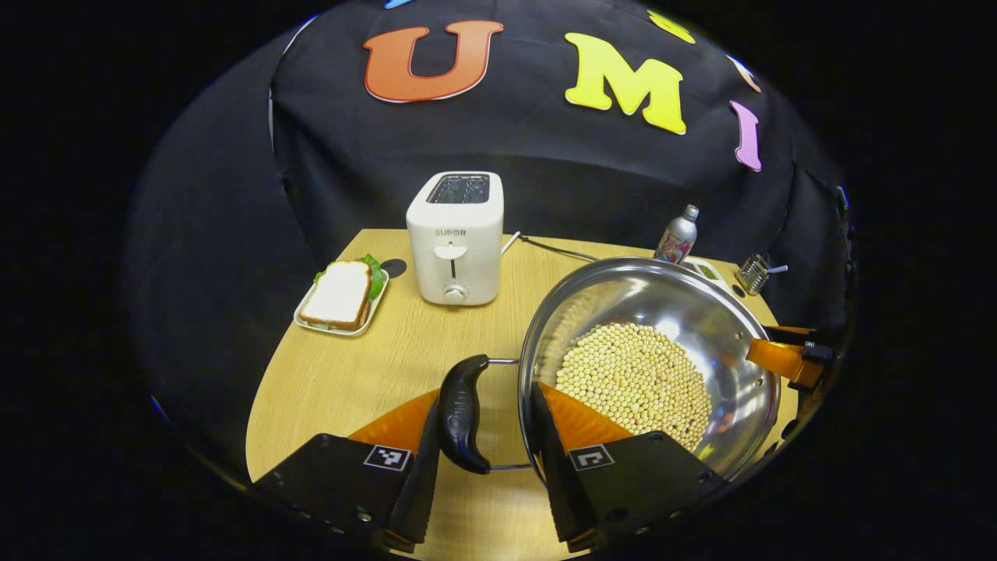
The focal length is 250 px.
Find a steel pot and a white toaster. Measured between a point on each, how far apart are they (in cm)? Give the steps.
Steel pot: at (662, 304), depth ≈ 21.4 cm
White toaster: at (456, 238), depth ≈ 27.1 cm
Gap in the image plane ≈ 23.0 cm
Depth gap = 27.1 − 21.4 = 5.7 cm
Total distance = √(gap in the image plane² + depth gap²) = √(23.0² + 5.7²) = 23.7 cm
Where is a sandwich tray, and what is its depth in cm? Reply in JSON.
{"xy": [364, 326], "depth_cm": 29.4}
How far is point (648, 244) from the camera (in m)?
0.616
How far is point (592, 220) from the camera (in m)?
0.578
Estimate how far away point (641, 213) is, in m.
0.553
